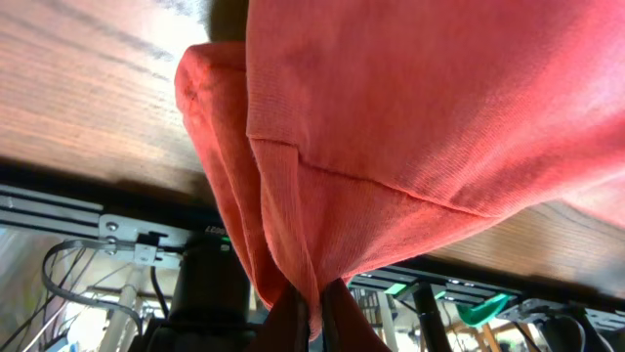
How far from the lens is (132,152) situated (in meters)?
0.24

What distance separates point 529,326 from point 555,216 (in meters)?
0.27

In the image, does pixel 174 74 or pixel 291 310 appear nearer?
pixel 291 310

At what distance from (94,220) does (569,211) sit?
454 mm

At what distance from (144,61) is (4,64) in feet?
0.27

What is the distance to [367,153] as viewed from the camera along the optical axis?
163 mm

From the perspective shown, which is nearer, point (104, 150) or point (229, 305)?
point (104, 150)

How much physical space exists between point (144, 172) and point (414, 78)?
0.21 meters

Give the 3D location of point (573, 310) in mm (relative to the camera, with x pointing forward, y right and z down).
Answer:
(441, 363, 188)

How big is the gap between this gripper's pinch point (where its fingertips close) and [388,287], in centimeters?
31.9

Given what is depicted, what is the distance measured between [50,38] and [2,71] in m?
0.04

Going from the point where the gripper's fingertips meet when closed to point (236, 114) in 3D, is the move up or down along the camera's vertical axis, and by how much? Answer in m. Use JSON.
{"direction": "up", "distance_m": 0.062}

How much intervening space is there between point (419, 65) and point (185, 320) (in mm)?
242

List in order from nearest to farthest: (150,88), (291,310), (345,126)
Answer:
(291,310)
(345,126)
(150,88)

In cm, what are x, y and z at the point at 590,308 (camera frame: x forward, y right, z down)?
(45.6, 39.9, 19.2)

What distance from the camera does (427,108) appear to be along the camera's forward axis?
0.17 meters

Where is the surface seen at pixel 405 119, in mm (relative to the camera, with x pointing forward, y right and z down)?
(167, 48, -30)

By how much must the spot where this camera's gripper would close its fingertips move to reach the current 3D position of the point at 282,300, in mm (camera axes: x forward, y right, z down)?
(-22, -7, -5)

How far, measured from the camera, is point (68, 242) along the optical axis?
0.27 metres

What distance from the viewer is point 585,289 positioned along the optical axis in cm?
47.8

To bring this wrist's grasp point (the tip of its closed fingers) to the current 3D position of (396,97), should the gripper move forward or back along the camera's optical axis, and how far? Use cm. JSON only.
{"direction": "forward", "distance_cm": 7.0}

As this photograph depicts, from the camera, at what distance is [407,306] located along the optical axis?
15.92 inches

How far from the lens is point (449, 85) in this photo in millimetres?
167

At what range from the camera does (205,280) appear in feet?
0.88

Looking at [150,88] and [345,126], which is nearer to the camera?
[345,126]

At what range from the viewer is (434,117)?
0.17 m

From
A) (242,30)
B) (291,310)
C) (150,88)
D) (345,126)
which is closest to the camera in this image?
(291,310)
